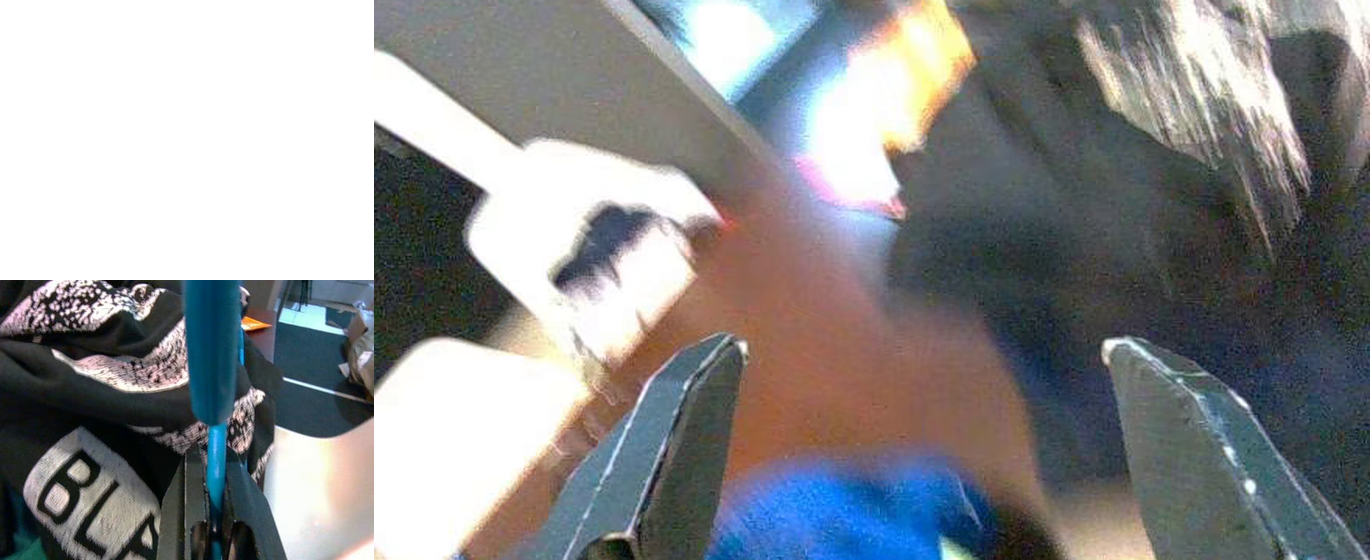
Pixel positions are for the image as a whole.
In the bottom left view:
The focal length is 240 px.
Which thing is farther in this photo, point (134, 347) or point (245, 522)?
point (134, 347)

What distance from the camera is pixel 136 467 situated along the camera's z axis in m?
0.134

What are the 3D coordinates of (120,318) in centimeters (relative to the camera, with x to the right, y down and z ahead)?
(-4.0, -6.0, 14.3)

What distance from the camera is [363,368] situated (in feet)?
4.128

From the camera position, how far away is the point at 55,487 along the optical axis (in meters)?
0.117

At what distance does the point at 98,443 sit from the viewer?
132 millimetres

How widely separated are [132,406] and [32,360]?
58 mm

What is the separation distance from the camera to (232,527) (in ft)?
0.211

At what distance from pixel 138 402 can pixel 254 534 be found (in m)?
0.086

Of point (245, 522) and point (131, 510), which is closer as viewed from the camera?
point (245, 522)

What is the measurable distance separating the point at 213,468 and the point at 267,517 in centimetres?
2.1

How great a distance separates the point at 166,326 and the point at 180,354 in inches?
0.87

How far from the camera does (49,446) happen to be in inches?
4.89

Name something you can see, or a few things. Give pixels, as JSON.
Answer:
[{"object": "blue hanger", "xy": [212, 368]}]

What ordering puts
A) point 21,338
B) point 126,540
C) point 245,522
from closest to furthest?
point 245,522 < point 126,540 < point 21,338

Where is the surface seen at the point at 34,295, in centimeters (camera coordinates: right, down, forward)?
(-9.3, -7.4, 14.3)

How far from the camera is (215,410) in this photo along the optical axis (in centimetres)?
6.1

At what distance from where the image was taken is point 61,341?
0.149 m
